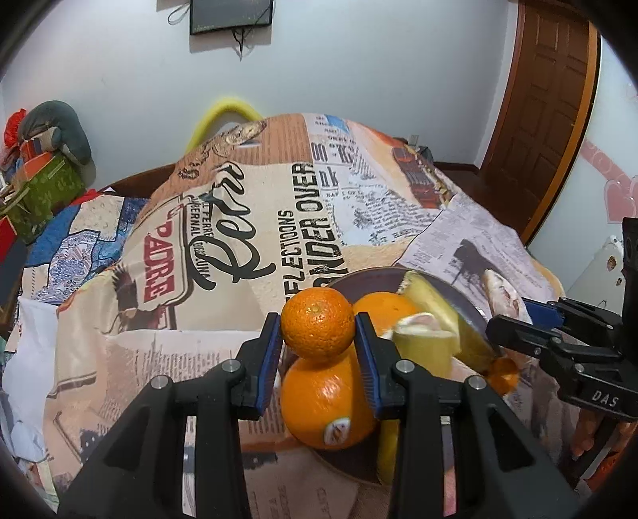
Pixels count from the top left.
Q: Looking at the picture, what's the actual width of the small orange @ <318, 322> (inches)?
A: About 1.3 in, judging by the image.
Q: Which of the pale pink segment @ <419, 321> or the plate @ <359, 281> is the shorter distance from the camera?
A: The closer one is the pale pink segment.
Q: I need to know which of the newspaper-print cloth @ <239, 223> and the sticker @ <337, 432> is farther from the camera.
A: The newspaper-print cloth, it's more distant.
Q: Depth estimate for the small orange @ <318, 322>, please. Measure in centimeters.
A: The camera is 10.2 cm from the small orange @ <318, 322>.
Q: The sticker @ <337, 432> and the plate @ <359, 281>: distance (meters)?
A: I'd say 0.136 m.
